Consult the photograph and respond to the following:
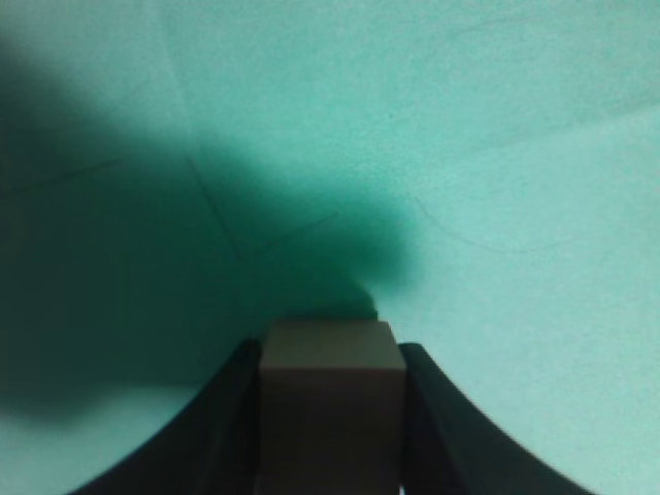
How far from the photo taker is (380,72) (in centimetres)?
12.5

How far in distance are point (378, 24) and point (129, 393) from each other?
0.111m

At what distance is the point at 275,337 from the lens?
11.6 centimetres

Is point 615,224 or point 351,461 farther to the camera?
point 615,224

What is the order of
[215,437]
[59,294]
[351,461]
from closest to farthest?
[215,437] → [351,461] → [59,294]

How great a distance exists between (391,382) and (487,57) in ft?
0.271

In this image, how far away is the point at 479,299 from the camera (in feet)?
0.446

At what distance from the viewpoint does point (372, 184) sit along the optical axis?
0.420 feet

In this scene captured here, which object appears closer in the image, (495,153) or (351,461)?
(351,461)

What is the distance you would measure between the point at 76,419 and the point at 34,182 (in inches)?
2.35

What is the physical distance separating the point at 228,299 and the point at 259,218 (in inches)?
0.88

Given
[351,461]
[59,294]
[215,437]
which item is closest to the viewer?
[215,437]

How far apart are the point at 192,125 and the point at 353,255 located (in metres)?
0.051

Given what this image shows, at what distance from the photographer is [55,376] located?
0.415 feet

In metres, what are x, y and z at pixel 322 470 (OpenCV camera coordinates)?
(-0.002, 0.049, 0.103)

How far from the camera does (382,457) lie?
10.3cm

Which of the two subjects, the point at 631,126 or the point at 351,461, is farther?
the point at 631,126

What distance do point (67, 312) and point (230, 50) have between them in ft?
0.245

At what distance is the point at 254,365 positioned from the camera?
104mm

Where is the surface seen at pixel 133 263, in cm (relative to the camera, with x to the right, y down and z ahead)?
(-4.9, 0.8, 12.4)

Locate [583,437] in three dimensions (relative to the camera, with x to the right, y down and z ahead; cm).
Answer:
(7.2, 6.0, 14.6)

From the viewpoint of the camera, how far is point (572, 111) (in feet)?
0.432

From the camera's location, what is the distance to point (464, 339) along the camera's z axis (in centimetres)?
13.7
